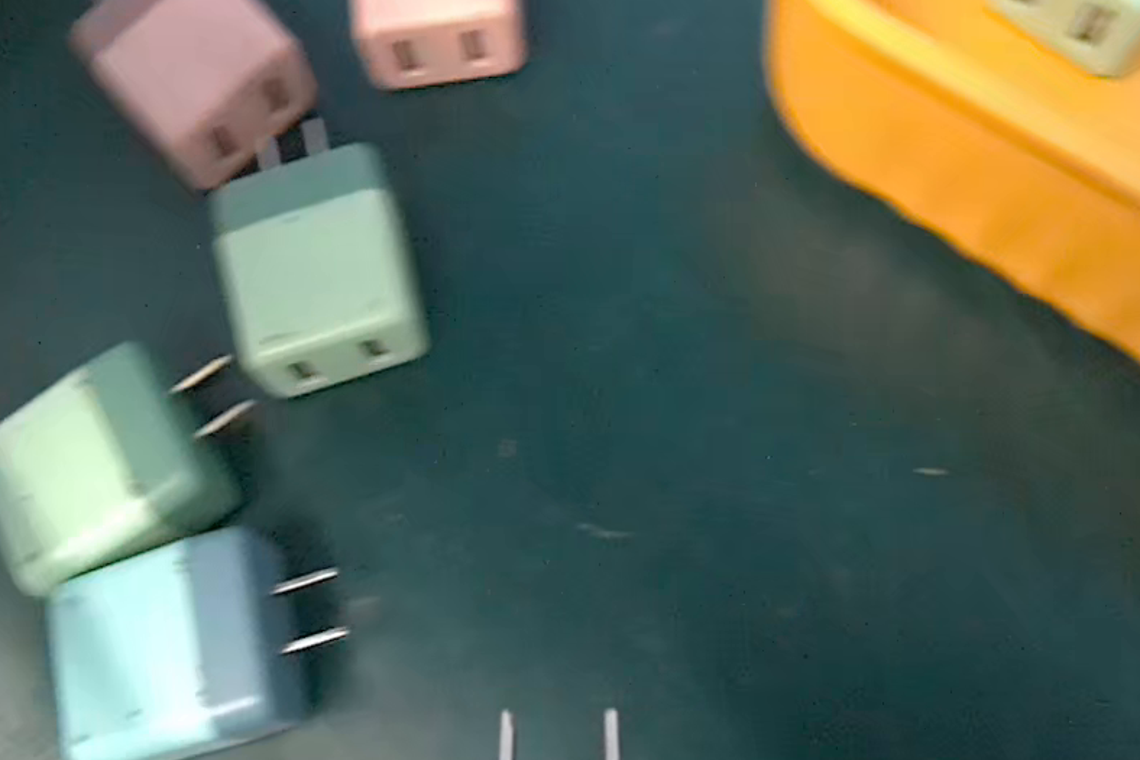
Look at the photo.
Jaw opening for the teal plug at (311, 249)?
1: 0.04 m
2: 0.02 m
1: 0.04 m
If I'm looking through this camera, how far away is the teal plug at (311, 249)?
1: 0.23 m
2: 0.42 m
1: 0.23 m
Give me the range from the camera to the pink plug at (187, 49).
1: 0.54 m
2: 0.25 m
2: 0.25 m
